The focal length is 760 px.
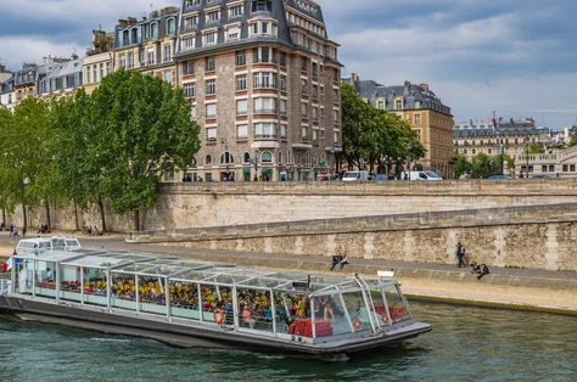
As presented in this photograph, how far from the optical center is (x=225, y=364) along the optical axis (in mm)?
21318

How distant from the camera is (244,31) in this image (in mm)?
58798

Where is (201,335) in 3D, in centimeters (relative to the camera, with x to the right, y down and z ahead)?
(-260, 432, 2275)

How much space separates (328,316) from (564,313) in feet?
36.4

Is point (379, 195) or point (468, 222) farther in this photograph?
point (379, 195)

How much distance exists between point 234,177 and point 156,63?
48.8ft

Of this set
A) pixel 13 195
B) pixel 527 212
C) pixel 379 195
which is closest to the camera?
pixel 527 212

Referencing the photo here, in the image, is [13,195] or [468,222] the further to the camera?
[13,195]

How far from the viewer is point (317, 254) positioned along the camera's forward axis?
127 ft

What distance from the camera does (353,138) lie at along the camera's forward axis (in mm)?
76524

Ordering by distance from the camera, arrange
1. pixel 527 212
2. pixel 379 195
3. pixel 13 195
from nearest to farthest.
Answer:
pixel 527 212
pixel 379 195
pixel 13 195

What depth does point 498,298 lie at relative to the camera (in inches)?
1170

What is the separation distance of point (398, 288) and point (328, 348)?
11.9ft

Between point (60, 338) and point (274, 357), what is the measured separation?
25.1 feet

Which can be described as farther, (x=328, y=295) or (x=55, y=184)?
(x=55, y=184)

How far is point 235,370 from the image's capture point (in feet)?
67.8

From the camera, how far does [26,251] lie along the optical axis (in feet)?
98.1

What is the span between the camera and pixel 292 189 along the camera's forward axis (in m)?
44.9

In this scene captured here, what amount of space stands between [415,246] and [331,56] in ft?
119

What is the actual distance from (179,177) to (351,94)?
21.8m

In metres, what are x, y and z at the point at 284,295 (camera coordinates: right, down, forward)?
(-0.12, 2.98, 21.84)

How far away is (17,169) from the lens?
5756 cm

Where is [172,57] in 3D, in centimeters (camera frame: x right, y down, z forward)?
(-989, -1133, 6501)
